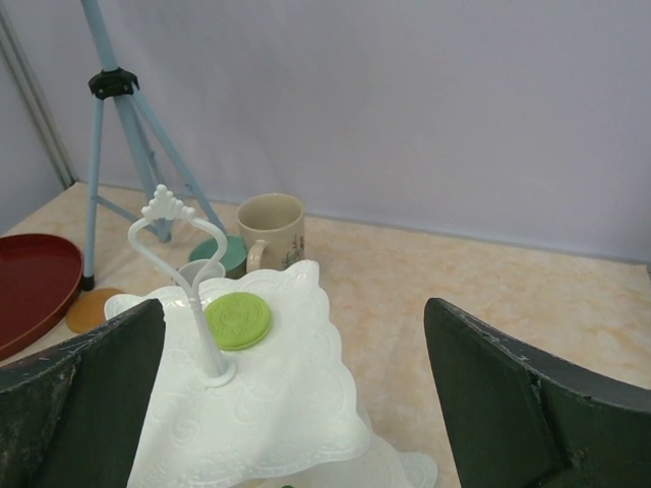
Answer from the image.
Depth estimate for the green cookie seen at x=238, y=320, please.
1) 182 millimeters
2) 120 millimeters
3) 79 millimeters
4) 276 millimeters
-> 4) 276 millimeters
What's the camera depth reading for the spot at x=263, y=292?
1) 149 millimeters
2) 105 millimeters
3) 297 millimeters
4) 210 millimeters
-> 3) 297 millimeters
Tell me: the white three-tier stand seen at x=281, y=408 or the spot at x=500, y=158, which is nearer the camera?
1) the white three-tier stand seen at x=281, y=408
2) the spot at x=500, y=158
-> 1) the white three-tier stand seen at x=281, y=408
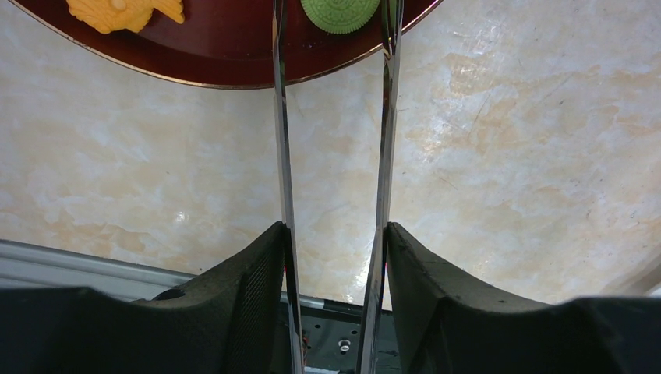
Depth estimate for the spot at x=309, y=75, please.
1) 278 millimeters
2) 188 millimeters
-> 2) 188 millimeters
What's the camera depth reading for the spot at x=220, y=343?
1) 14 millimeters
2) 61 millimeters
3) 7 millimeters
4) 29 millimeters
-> 2) 61 millimeters
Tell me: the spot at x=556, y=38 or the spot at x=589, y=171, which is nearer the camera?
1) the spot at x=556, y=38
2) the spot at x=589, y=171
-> 1) the spot at x=556, y=38
